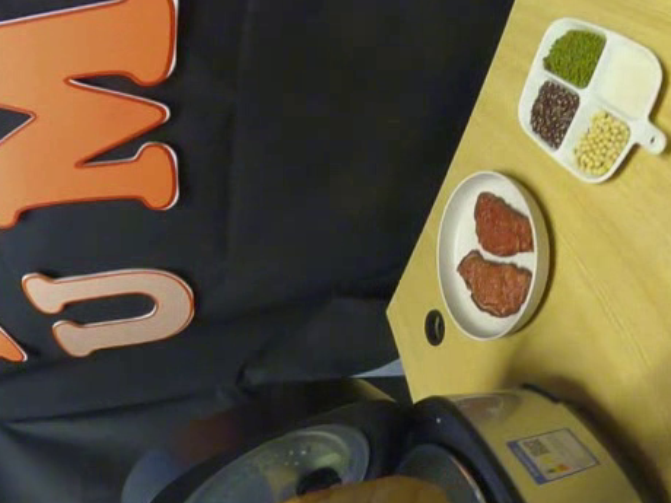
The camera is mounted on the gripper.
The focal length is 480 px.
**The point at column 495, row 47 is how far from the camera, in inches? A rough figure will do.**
23

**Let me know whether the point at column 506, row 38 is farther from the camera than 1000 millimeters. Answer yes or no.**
No.

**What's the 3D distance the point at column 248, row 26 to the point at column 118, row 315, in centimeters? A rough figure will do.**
60

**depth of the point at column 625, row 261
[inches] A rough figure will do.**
14

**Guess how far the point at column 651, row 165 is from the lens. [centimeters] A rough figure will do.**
33

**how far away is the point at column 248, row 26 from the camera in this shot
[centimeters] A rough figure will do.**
50

